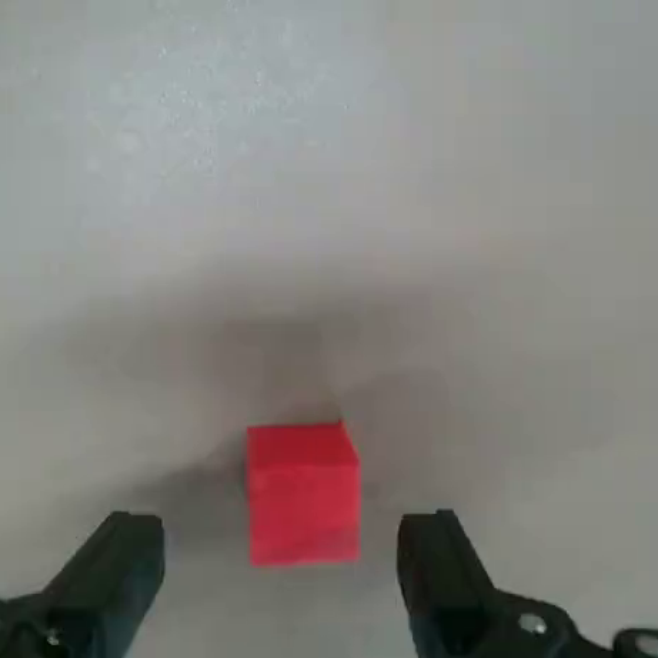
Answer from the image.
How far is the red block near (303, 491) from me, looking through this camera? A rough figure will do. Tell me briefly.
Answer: Depth: 167 millimeters.
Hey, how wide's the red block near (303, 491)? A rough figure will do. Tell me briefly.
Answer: About 34 millimeters, judging by the image.
